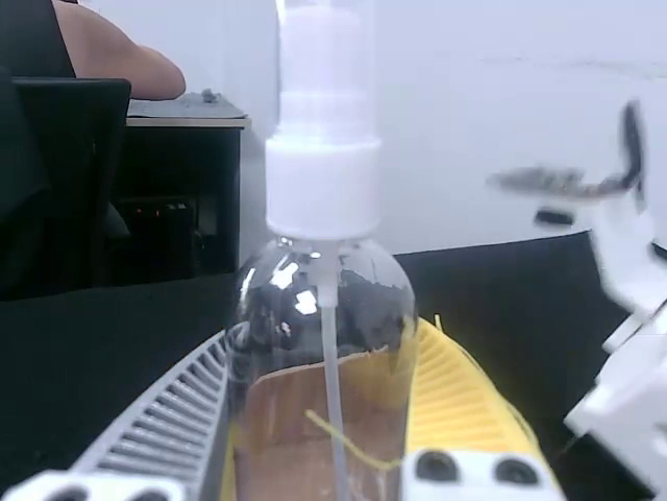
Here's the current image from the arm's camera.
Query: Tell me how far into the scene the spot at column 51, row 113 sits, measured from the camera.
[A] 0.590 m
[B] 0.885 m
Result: [A]
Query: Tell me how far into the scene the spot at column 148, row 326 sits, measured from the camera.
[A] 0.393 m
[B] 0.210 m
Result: [A]
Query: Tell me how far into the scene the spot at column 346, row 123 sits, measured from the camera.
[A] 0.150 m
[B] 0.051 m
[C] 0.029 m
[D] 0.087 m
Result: [D]
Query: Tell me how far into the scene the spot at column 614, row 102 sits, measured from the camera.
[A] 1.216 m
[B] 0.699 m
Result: [B]
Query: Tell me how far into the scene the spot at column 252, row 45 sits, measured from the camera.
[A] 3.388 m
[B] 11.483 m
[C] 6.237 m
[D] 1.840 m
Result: [D]
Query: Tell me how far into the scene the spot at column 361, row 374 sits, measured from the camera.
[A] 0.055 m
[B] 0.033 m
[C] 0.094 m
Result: [C]
